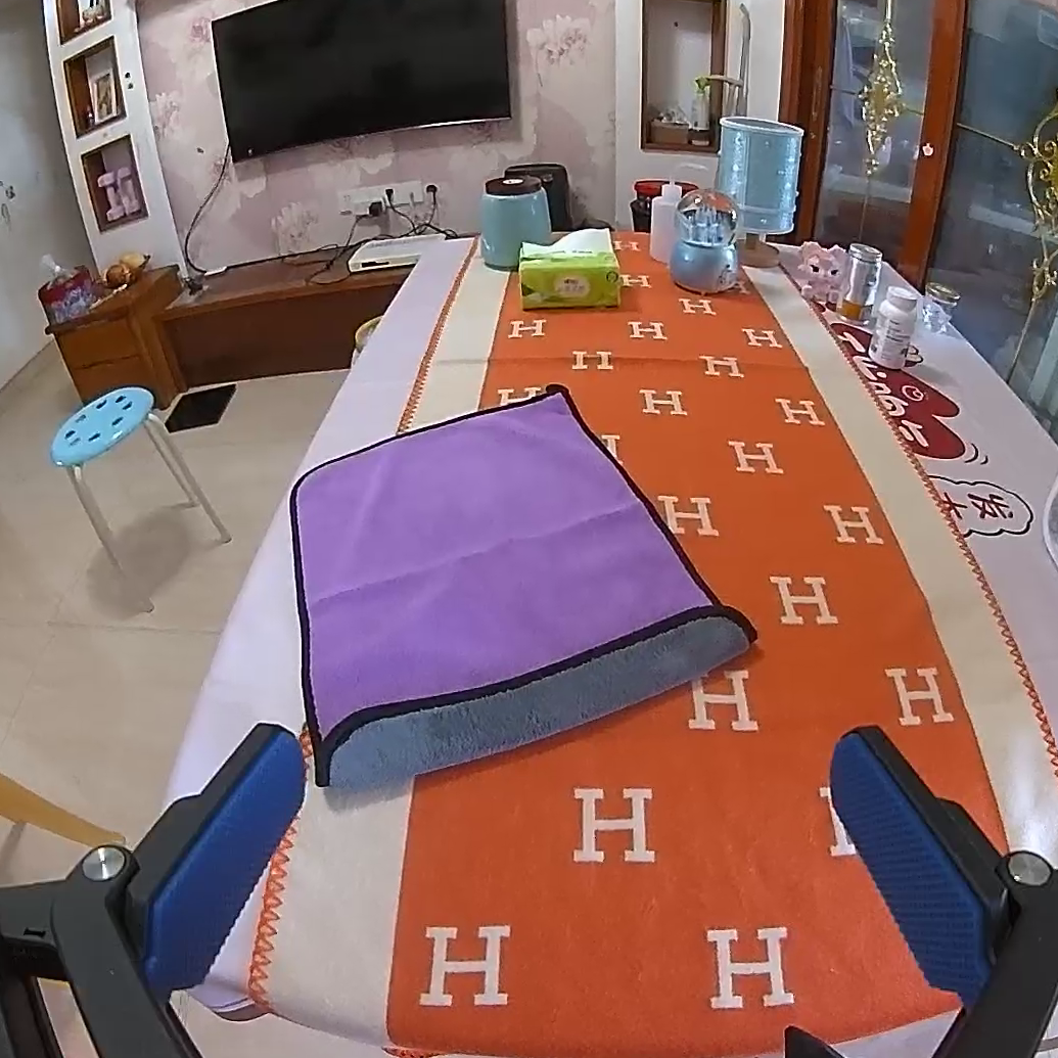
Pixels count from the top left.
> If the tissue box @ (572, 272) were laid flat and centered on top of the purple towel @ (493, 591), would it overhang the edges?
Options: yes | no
no
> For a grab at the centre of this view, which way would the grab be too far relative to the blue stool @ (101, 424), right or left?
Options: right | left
right
